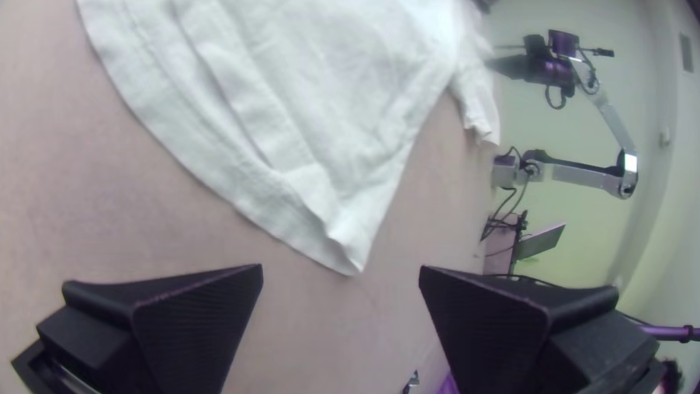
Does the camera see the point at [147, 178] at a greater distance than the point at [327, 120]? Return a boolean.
false

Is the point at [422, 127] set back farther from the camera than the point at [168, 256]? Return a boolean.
true

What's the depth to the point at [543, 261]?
1.599 m

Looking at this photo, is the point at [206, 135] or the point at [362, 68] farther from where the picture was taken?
the point at [362, 68]

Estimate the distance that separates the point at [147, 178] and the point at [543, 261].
2.223 m

